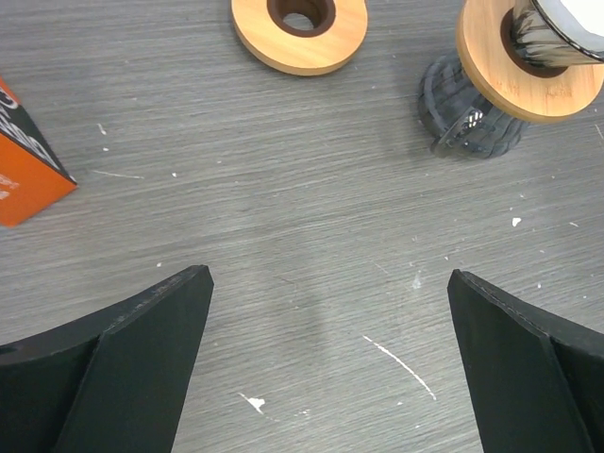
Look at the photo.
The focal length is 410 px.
### I need the actual distance from the spot at pixel (x=536, y=170) to the spot at pixel (x=280, y=35), not the on-screen one. Reply in plain English.
The spot at pixel (x=536, y=170) and the spot at pixel (x=280, y=35) sit about 273 mm from each other.

### For this image, is the camera closer to the spot at pixel (x=37, y=370) or not, when compared with the spot at pixel (x=545, y=293)? Return a boolean.
true

### In this picture, how far from the camera is the spot at pixel (x=502, y=137)? Reply in plain English.
The spot at pixel (x=502, y=137) appears at a camera distance of 335 mm.

### How far into the scene is the spot at pixel (x=187, y=184), counting from the camera? Reply in plain English.
The spot at pixel (x=187, y=184) has a depth from the camera of 336 mm.

